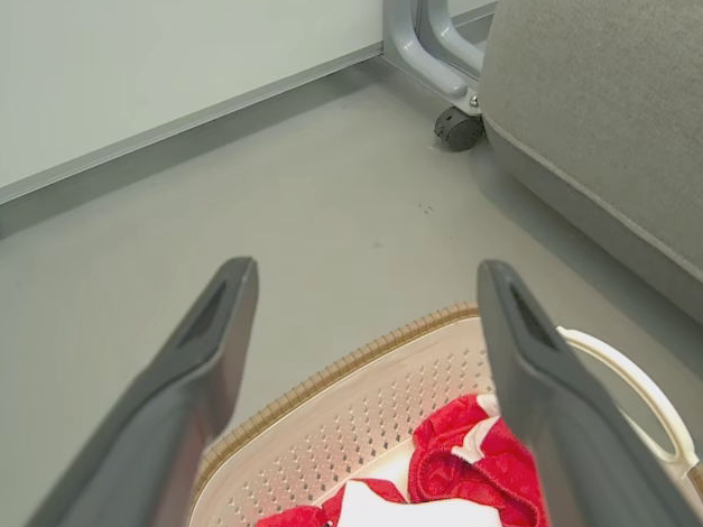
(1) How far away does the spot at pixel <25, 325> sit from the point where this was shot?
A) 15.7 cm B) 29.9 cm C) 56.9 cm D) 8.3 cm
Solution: C)
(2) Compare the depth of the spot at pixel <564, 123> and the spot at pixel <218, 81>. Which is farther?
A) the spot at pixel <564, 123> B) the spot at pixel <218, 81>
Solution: B)
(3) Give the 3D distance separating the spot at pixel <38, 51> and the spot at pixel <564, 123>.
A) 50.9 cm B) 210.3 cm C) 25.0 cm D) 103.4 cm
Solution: A)
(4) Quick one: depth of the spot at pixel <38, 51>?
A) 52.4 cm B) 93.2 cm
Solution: A)
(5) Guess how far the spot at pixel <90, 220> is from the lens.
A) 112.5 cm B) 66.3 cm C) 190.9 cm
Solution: B)
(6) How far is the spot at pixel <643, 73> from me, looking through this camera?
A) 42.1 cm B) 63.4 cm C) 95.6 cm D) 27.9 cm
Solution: A)
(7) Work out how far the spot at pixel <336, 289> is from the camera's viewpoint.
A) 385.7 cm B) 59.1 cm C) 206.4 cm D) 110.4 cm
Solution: B)
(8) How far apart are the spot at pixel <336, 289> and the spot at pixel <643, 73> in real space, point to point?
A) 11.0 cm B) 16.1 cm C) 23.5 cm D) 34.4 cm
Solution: D)
